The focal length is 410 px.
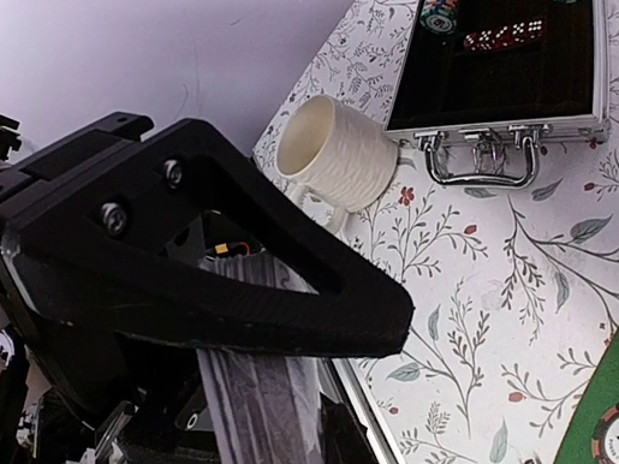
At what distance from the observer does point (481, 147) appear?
30.6cm

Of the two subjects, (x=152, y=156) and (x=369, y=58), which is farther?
(x=369, y=58)

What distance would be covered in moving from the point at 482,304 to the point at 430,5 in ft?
0.944

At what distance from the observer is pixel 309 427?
0.076m

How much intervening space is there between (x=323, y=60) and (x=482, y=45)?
0.311m

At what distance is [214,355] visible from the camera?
0.076m

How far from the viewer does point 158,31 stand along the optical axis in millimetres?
571

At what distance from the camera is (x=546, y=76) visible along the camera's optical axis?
0.863ft

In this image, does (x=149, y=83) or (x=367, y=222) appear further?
(x=149, y=83)

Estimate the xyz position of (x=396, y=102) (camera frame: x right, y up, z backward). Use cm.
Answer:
(8.3, 12.3, -37.3)

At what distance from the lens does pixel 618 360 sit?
0.187 metres

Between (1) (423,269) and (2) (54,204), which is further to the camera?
(1) (423,269)

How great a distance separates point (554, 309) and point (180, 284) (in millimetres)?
246

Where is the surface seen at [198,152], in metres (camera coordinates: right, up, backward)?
(-0.028, 0.020, -0.101)

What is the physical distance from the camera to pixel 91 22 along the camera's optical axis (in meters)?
0.523

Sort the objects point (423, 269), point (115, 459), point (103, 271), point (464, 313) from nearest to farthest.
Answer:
point (103, 271) < point (464, 313) < point (423, 269) < point (115, 459)

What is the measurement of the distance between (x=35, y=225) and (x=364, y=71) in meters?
0.486

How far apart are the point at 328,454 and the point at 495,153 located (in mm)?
287

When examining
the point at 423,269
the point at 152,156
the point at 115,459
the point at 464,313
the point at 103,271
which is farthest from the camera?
the point at 115,459

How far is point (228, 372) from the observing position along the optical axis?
7.6 cm

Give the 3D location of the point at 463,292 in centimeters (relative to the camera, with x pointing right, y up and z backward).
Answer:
(11.6, -4.7, -29.4)

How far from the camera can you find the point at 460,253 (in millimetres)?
307

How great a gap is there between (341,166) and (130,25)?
0.451 meters
